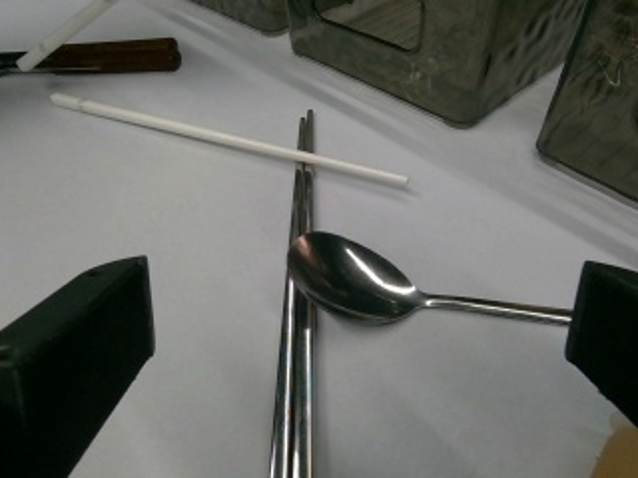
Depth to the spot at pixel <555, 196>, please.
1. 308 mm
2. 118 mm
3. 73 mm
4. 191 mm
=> 4
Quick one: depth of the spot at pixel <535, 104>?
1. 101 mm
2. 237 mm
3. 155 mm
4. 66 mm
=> 2
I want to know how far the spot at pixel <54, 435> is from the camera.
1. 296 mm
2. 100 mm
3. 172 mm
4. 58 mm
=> 4
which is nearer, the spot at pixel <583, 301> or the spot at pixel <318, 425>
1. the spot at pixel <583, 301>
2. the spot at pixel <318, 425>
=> 1
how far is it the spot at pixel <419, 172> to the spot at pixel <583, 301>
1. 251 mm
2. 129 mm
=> 2
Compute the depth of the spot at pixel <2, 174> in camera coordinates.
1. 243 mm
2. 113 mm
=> 1
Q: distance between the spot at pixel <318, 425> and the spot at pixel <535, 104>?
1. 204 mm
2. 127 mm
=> 1
